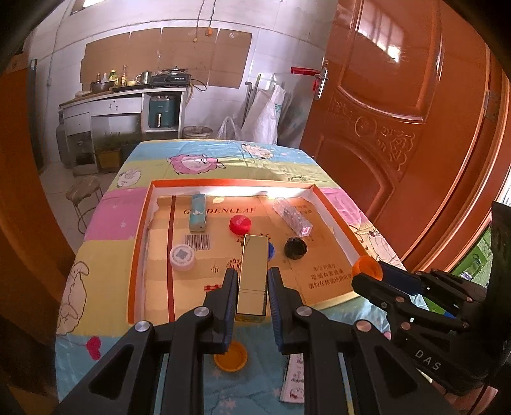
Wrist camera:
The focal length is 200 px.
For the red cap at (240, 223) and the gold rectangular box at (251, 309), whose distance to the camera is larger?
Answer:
Comparing the red cap at (240, 223) with the gold rectangular box at (251, 309), the object at greater depth is the red cap.
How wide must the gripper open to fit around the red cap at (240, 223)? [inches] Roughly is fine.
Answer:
The estimated width of the red cap at (240, 223) is 1 inch.
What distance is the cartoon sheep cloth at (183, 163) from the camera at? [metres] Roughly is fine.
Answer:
From the lens, the cartoon sheep cloth at (183, 163) is about 0.41 metres away.
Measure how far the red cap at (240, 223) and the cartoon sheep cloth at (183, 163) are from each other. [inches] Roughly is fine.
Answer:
distance from the red cap at (240, 223) to the cartoon sheep cloth at (183, 163) is roughly 10 inches
